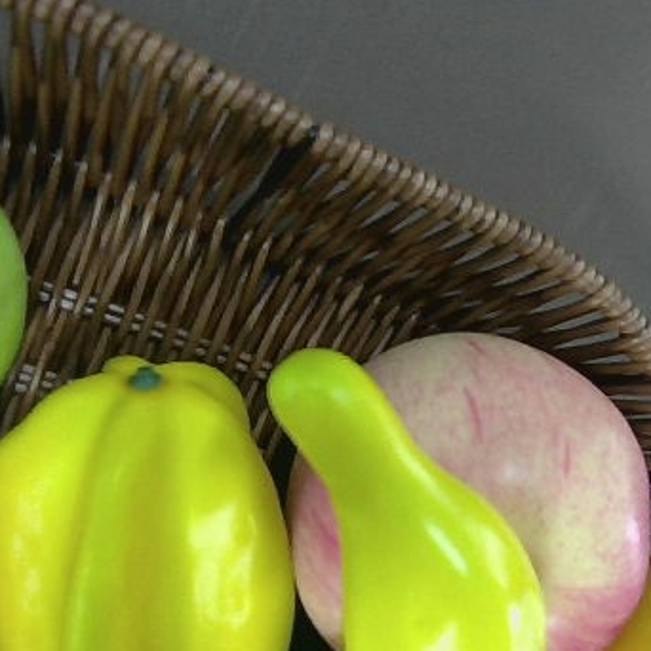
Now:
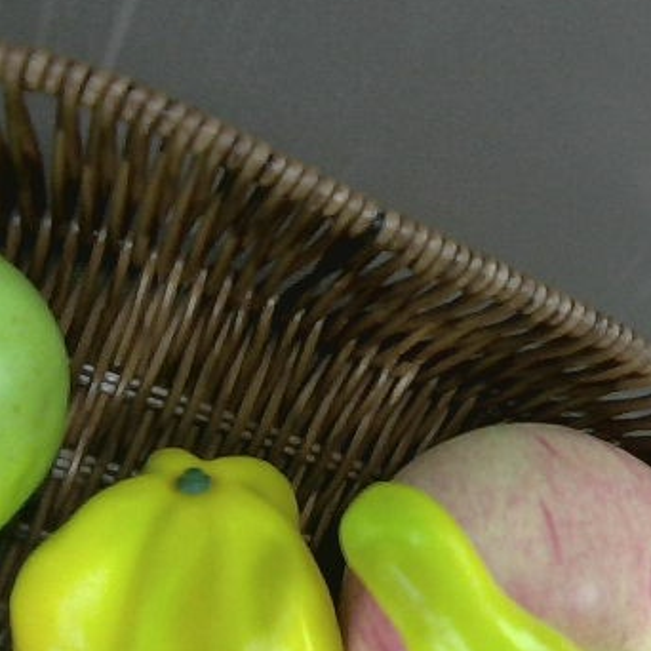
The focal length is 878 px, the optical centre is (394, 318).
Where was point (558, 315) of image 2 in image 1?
[484, 222]
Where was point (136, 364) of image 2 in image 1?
[93, 282]
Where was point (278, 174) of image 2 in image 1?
[218, 85]
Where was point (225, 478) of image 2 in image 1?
[175, 377]
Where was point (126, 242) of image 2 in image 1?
[82, 164]
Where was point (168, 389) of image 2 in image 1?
[124, 306]
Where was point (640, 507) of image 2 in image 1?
[558, 395]
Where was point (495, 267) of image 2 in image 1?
[424, 177]
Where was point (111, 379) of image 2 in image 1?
[70, 296]
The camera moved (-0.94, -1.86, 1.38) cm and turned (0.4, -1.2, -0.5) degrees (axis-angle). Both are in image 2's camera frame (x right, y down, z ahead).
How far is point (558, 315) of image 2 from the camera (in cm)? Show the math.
Match in image 1: (484, 222)
Lens distortion: small
Corrected for the turn = (484, 222) rotated by (-0.4, 1.2, 0.5) degrees = (503, 229)
Parallax in y = 229 - 315 = -86 px
Pixels from centre = 229 - 318 = -89 px
Depth = (focal length * move down - pixels from centre * move ahead) / parallax = (878 * (-1.86) - (-89) * 1.38) / (-86) = (-1633.08 - (-122.82)) / (-86) = -1510.26 / (-86) = 17.6 cm
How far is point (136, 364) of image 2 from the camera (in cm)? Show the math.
Match in image 1: (93, 282)
Lens distortion: small
Corrected for the turn = (93, 282) rotated by (-0.4, 1.2, 0.5) degrees = (114, 286)
Parallax in y = 286 - 364 = -78 px
Pixels from centre = 286 - 318 = -32 px
Depth = (focal length * move down - pixels from centre * move ahead) / parallax = (878 * (-1.86) - (-32) * 1.38) / (-78) = (-1633.08 - (-44.16)) / (-78) = -1588.92 / (-78) = 20.4 cm
